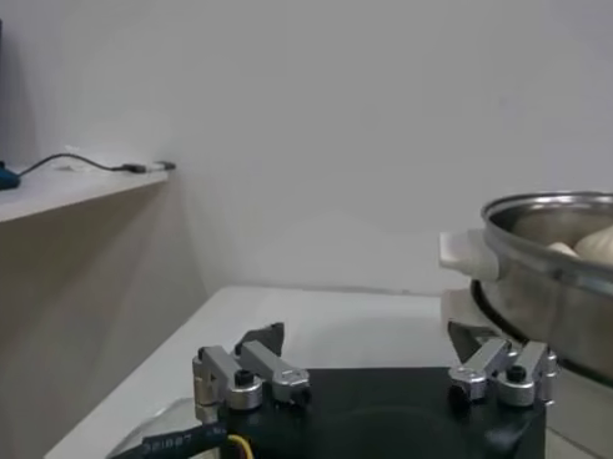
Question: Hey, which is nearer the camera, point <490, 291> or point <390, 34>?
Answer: point <490, 291>

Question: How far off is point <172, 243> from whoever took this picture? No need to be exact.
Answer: roughly 77 cm

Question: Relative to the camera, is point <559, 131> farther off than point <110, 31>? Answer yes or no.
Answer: no

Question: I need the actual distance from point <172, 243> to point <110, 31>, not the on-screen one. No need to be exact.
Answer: roughly 36 cm

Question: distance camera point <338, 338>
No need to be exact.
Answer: roughly 57 cm

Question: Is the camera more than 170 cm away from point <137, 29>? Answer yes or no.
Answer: no

